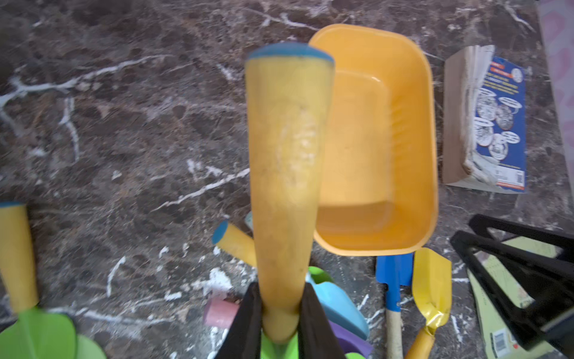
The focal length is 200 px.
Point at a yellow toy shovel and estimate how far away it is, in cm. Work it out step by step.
Location: (431, 271)
Opposite edges: (415, 303), (451, 306)
Size in the image = √((451 - 415)² + (306 - 303)²) = 36 px
Actual size ≈ 5.1 cm
Distance = focal length · actual size / size in the image = 200 · 5.1 / 36 = 28.3 cm
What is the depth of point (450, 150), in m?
0.313
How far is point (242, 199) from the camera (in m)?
0.263
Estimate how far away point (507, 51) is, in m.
0.364
